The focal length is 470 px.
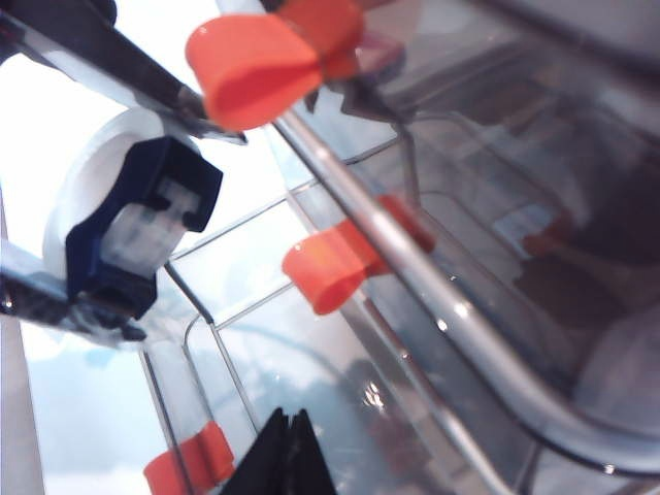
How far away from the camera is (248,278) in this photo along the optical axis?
321 millimetres

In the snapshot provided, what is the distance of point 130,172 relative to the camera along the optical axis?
105mm

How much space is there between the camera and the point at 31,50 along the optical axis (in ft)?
0.336

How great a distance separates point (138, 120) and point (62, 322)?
0.049m

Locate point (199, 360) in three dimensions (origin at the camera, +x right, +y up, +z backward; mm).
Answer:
(-84, -70, -289)

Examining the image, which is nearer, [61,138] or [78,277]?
[78,277]

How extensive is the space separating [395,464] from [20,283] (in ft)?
0.632

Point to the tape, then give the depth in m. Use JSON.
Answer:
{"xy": [91, 190], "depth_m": 0.107}

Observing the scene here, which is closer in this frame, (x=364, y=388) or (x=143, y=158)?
(x=143, y=158)

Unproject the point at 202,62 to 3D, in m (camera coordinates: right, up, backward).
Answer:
(-0.018, 0.025, -0.064)

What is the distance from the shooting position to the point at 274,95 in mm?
67

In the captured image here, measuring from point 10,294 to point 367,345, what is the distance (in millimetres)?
201

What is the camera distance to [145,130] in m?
0.108

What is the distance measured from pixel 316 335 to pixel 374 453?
0.075 m

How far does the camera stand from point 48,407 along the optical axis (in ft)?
0.947

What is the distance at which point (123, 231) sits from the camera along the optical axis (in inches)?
4.04

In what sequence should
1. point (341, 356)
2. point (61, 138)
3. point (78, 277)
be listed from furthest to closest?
point (61, 138) → point (341, 356) → point (78, 277)

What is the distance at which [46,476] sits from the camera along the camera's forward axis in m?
0.262
